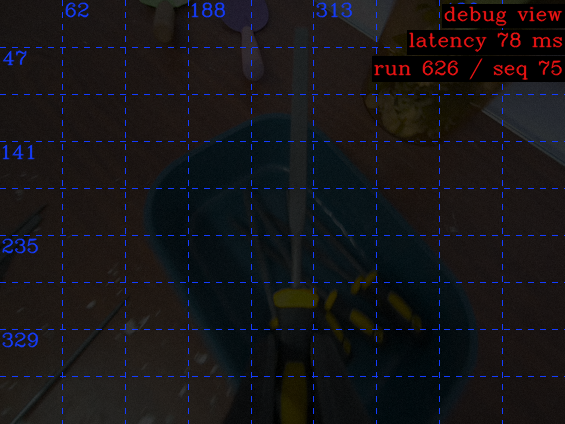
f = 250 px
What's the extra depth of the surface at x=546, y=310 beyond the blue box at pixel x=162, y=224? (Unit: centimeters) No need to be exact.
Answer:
6
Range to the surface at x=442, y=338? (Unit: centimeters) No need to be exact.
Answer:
20
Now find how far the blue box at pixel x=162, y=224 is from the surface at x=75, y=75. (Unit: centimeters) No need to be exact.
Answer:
27
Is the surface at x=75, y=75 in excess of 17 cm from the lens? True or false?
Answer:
True
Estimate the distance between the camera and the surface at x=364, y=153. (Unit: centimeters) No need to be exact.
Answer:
33
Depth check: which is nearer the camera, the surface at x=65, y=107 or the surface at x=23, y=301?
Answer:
surface at x=23, y=301
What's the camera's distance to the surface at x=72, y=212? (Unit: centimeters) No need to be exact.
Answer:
25
